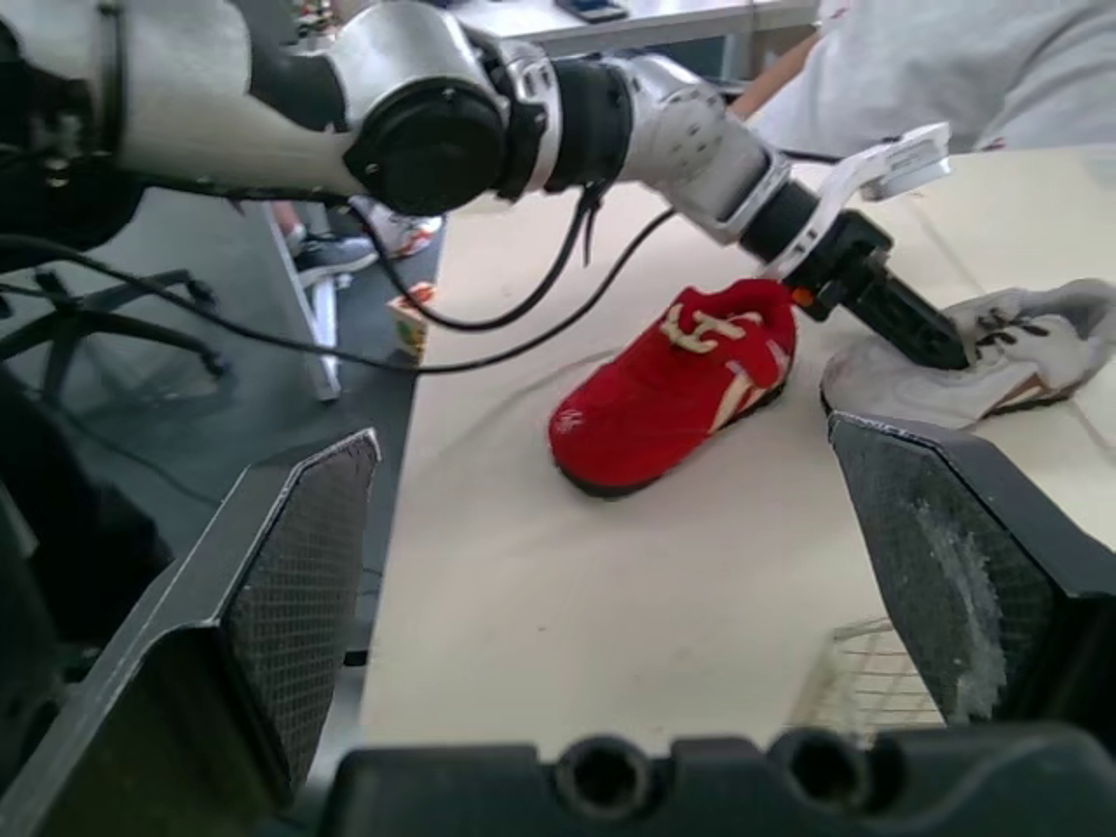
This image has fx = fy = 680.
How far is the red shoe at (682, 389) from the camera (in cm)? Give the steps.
Real span ≈ 7.0 cm
Opposite edges: (635, 338), (718, 428)
Apparent span = sqrt((718 - 635)^2 + (428 - 338)^2) = 122 px
Depth = focal length * real span / apparent span = 680 * 7.0 / 122 = 39.0 cm
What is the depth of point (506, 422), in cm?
40.6
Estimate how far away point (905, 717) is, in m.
0.270
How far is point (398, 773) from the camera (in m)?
0.048
